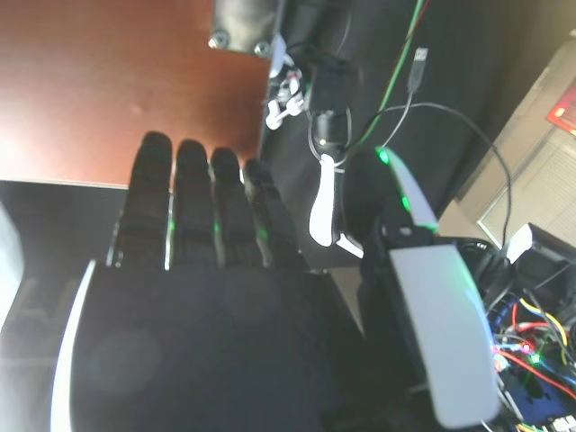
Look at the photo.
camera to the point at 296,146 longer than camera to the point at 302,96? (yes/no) yes
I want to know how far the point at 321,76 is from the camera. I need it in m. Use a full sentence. Seen from the camera, the point at 321,76 lies at a depth of 0.353 m.
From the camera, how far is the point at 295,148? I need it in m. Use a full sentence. Relative to the camera, the point at 295,148 sits at a depth of 0.898 m.
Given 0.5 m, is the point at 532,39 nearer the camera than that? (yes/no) no
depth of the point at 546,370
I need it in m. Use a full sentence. The point at 546,370 has a depth from the camera of 0.299 m.
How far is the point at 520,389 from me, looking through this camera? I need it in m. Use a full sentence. The camera is separated from the point at 520,389 by 0.295 m.
